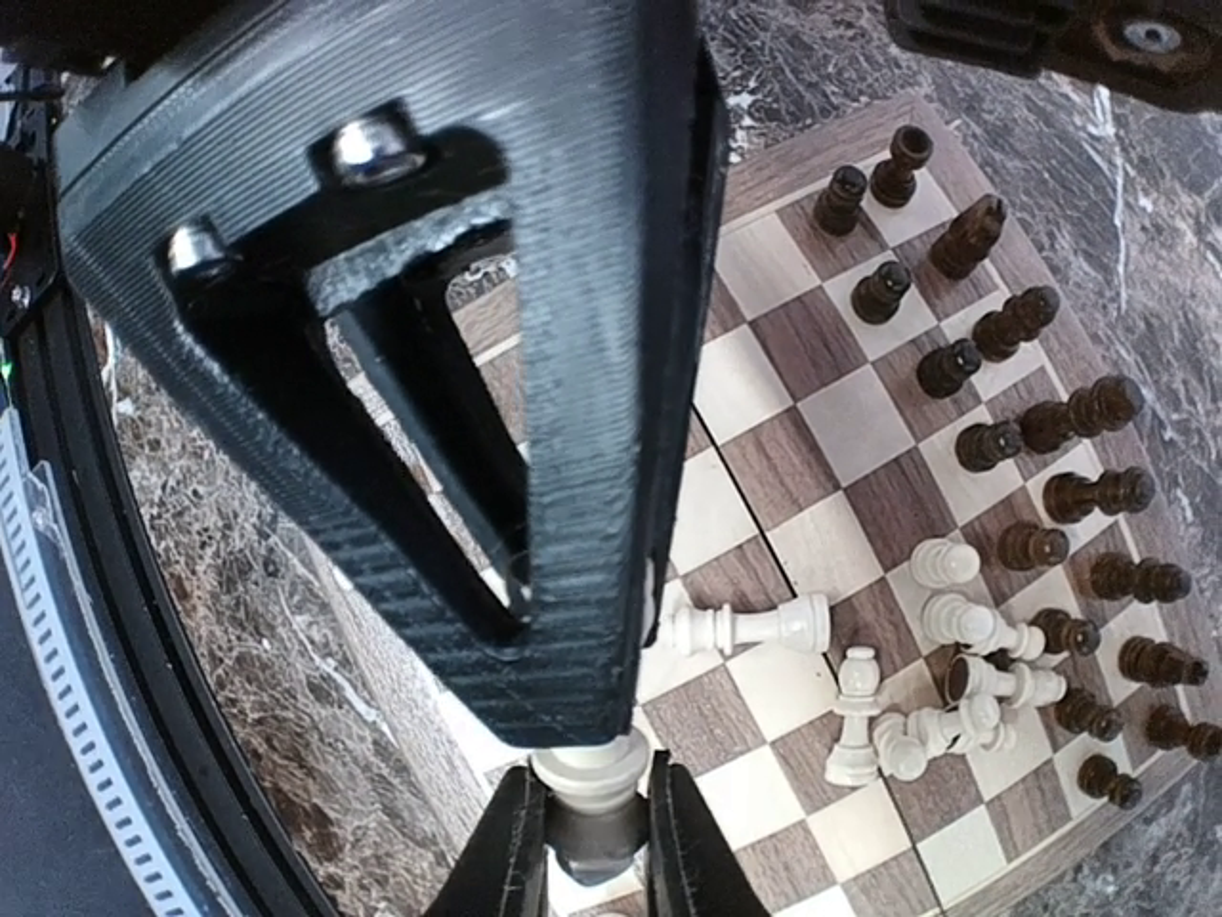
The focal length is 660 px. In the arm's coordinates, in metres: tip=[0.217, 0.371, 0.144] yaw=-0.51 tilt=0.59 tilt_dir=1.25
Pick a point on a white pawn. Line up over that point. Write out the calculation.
White pawn: at (940, 564)
Where the gripper would land: (595, 792)
Gap right in the picture: about 0.089 m
Gap up in the picture: about 0.031 m
Picture right, in the arm's axes = (cos(yaw), sin(yaw)) = (cos(-0.51), sin(-0.51)) = (0.873, -0.488)
Picture up, in the arm's axes = (-sin(yaw), cos(yaw)) = (0.488, 0.873)
Move = gap right * picture right + gap up * picture up = 0.089 * (0.873, -0.488) + 0.031 * (0.488, 0.873) = (0.093, -0.016) m
New position = tip + move = (0.217, 0.371) + (0.093, -0.016) = (0.310, 0.355) m
Distance to move = sqrt(0.093^2 + (-0.016)^2) = 0.094 m
Lined up before the move (within 0.02 m)? 0.094 >= 0.02, so no
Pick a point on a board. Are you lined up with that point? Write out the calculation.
Board: at (821, 469)
Where the gripper would land: (595, 792)
Gap right in the picture: about 0.058 m
Gap up in the picture: about 0.062 m
Picture right, in the arm's axes = (cos(yaw), sin(yaw)) = (cos(-0.51), sin(-0.51)) = (0.873, -0.488)
Picture up, in the arm's axes = (-sin(yaw), cos(yaw)) = (0.488, 0.873)
Move = gap right * picture right + gap up * picture up = 0.058 * (0.873, -0.488) + 0.062 * (0.488, 0.873) = (0.081, 0.026) m
New position = tip + move = (0.217, 0.371) + (0.081, 0.026) = (0.298, 0.397) m
Distance to move = sqrt(0.081^2 + 0.026^2) = 0.085 m
Lined up (within 0.02 m)? 0.085 >= 0.02, so no
